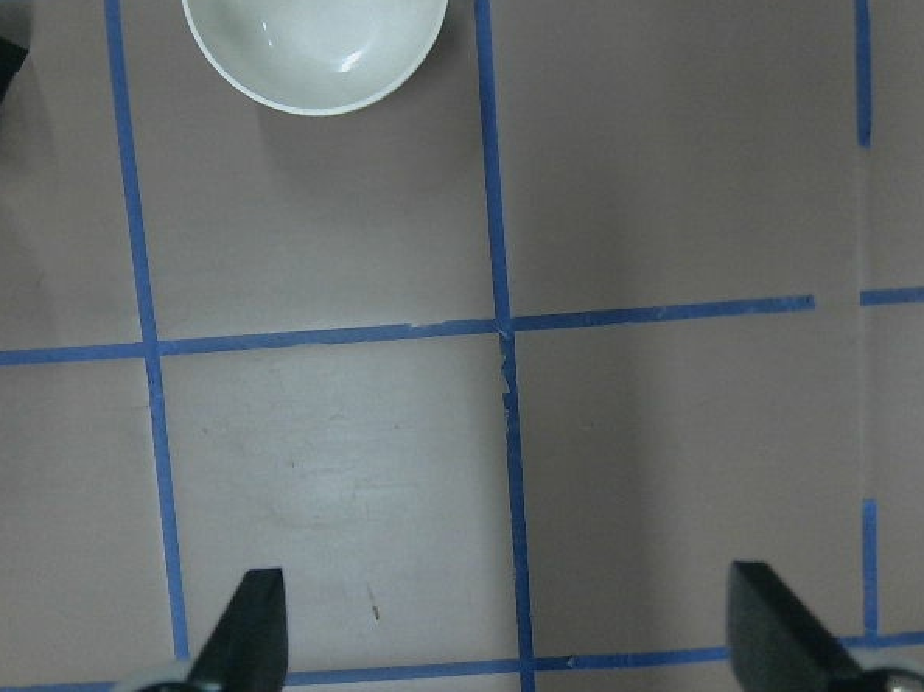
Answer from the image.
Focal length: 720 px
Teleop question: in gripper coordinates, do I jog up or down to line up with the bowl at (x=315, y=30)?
up
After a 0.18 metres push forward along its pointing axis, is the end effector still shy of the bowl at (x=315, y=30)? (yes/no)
yes
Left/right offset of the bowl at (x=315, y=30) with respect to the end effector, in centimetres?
left: 9.9 centimetres
